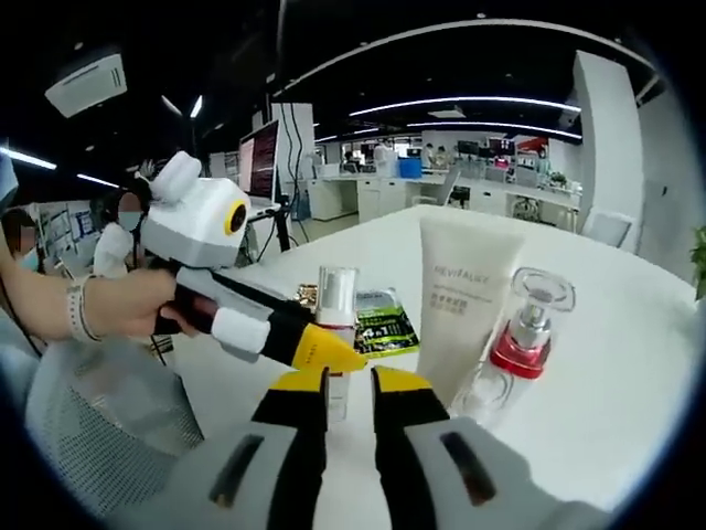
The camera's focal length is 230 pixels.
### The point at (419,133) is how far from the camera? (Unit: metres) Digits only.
4.989

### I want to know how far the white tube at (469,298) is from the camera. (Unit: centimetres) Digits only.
11.8

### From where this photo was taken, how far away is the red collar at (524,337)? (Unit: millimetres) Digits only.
93

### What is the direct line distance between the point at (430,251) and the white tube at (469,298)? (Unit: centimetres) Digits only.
3.6

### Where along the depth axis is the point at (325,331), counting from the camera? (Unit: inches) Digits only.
5.4

